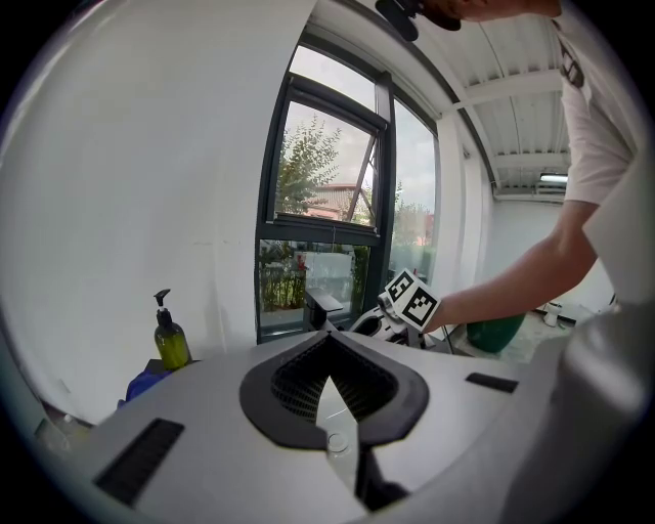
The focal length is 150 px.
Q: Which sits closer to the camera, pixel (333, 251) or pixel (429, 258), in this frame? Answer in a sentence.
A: Pixel (333, 251) is the nearer one.
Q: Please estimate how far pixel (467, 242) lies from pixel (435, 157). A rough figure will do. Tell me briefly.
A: Best guess: 124 centimeters.
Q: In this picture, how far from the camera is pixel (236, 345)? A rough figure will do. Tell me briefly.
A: Maybe 38 centimeters.
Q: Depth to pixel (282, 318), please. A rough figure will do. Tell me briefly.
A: 89 centimeters, roughly.
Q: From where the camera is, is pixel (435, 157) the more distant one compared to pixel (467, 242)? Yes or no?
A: no
